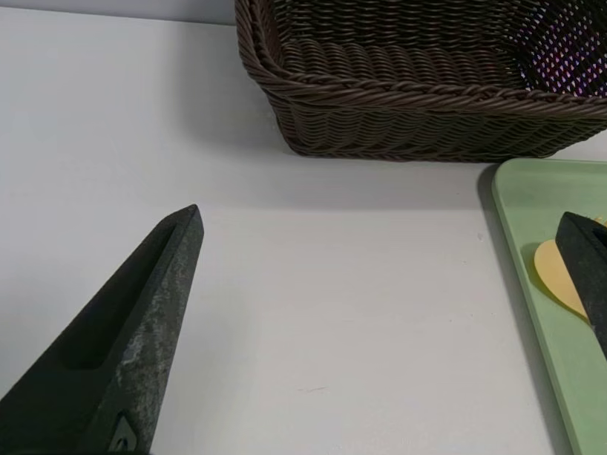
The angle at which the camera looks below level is 56 degrees.
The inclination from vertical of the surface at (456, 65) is 89 degrees.
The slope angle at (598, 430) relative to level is 0 degrees.
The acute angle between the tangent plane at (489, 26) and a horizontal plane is 82 degrees.
